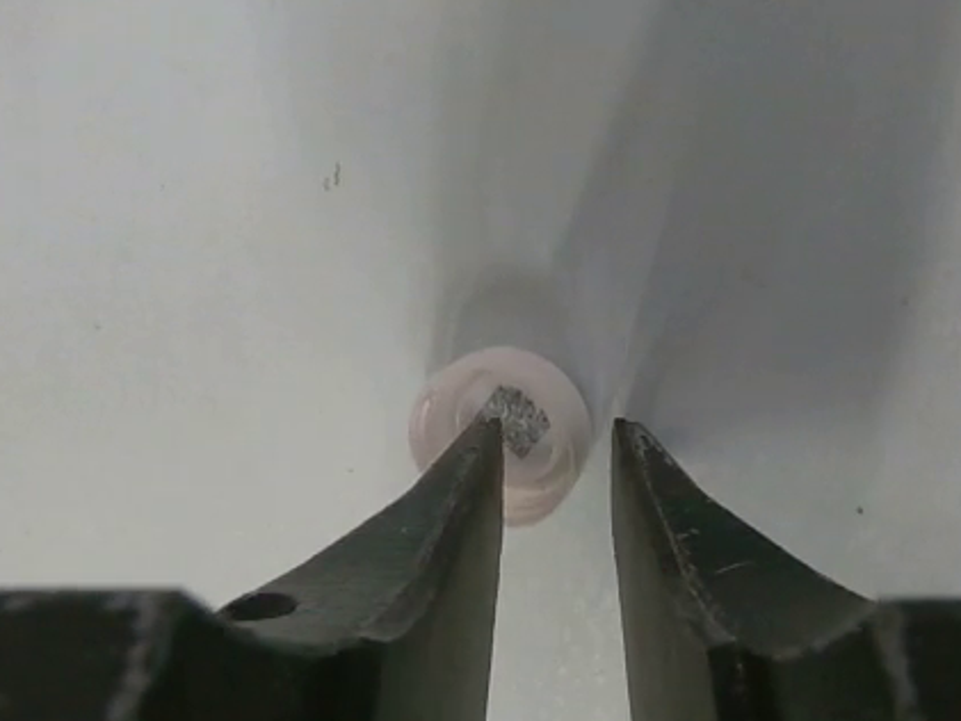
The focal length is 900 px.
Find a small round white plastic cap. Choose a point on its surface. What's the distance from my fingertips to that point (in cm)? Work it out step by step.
Where the fingertips would meet: at (555, 441), depth ≈ 14.9 cm
Small round white plastic cap: at (514, 386), depth ≈ 15.5 cm
Forward = object depth − fingertip depth = 15.5 − 14.9 = 0.6 cm
Right of the fingertips ≈ -0.7 cm
Down from the fingertips ≈ -0.9 cm
Straight-line distance = √(forward² + right² + down²) = √(0.6² + (-0.7)² + (-0.9)²) = 1.3 cm
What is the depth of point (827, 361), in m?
0.14
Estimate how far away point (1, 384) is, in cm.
20.9
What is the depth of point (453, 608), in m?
0.08
